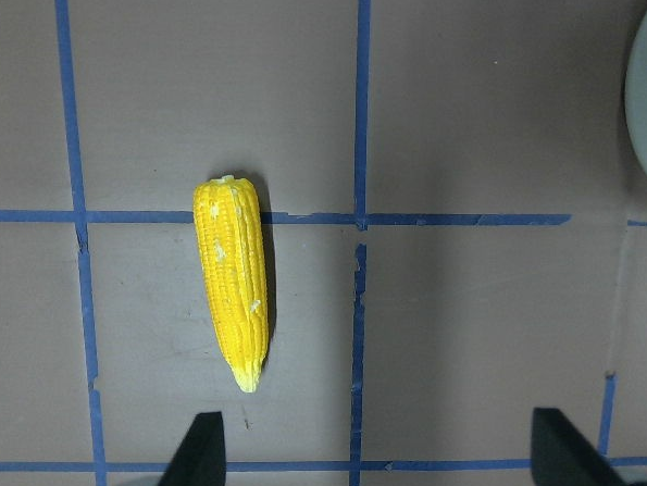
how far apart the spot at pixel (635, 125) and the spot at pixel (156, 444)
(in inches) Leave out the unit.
19.8

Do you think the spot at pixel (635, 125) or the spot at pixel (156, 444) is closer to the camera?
spot at pixel (635, 125)

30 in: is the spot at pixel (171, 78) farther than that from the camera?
no

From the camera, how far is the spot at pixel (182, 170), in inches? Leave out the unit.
16.7

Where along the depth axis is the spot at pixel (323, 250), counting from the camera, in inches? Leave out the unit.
17.3

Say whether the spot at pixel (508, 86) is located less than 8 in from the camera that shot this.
no

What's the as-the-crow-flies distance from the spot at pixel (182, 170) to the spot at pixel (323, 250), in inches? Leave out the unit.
5.4

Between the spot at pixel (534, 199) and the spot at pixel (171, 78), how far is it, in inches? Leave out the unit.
12.6

